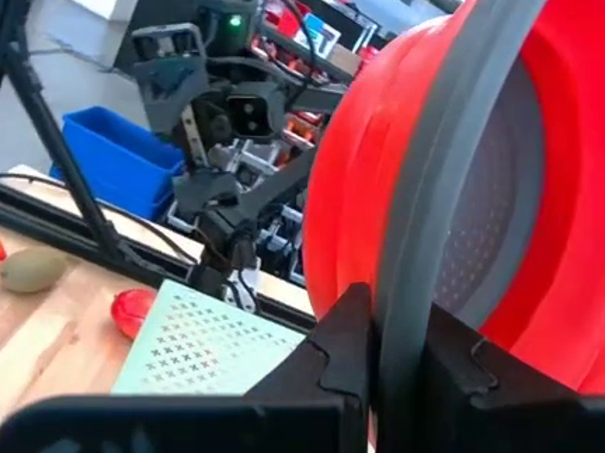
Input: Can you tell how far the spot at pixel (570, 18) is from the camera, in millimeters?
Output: About 143 mm.
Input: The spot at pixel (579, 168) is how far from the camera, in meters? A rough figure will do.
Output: It's 0.17 m away.
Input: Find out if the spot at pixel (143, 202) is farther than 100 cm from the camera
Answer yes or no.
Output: yes
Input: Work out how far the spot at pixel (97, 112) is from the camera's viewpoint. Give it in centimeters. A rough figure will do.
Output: Roughly 236 cm from the viewpoint.
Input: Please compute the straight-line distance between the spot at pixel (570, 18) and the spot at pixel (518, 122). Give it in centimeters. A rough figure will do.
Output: Around 4 cm, point to point.
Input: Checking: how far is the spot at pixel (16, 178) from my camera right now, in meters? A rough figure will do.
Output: I'd say 0.72 m.
